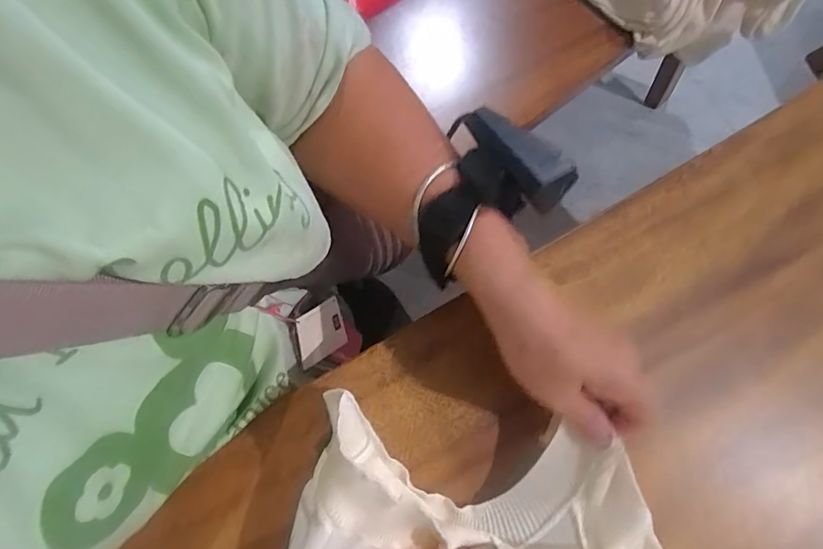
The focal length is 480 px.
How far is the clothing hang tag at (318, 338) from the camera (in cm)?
36.8
